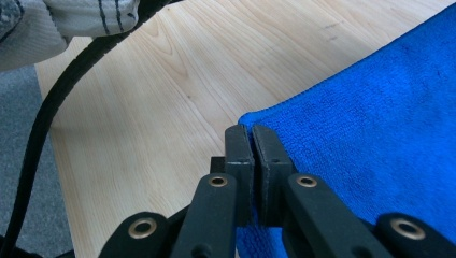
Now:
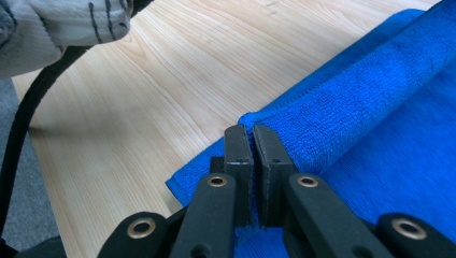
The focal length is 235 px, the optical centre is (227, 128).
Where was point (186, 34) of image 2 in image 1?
[234, 53]
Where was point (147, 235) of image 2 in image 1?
on the gripper
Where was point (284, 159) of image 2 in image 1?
on the gripper
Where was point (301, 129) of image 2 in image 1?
moved
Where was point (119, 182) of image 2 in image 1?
hidden
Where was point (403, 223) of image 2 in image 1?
on the gripper
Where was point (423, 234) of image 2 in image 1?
on the gripper
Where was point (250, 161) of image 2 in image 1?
on the gripper
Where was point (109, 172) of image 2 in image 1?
hidden
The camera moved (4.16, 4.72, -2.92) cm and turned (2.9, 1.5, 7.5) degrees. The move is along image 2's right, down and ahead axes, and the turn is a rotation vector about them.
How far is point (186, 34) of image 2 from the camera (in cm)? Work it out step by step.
Same point in image 1: (234, 53)
Lens distortion: small
Without the rotation = (234, 53) rotated by (-2.9, -1.5, -7.5) degrees = (219, 66)
Shift in x = 219 - 186 = 33 px
Pixels from centre = 219 - 227 = -8 px
Depth = (focal length × move right - pixels from centre × move ahead) / shift = (235 × 4.16 - (-8) × (-2.92)) / 33 = (977.6 - 23.36) / 33 = 954.24 / 33 = 28.9 cm
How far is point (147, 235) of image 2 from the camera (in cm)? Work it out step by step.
Same point in image 1: it moves with the camera, so can't triangulate
Estimated depth ≈ 5.3 cm
